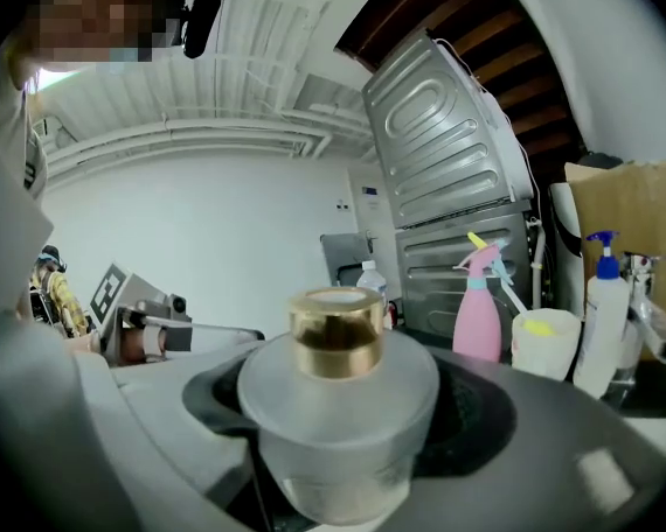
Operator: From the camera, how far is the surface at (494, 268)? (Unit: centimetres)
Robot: Estimated at 22.1 cm.
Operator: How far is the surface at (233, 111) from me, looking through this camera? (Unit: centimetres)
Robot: Roughly 140.4 cm.
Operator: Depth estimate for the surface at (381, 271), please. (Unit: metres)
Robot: Maybe 2.588 m.
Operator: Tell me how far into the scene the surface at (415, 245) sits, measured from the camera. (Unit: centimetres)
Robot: Around 68.1 cm.
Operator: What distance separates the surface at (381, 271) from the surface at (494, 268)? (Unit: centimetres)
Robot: Best guess: 241.4 cm.
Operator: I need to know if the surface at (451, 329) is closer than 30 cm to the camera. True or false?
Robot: false
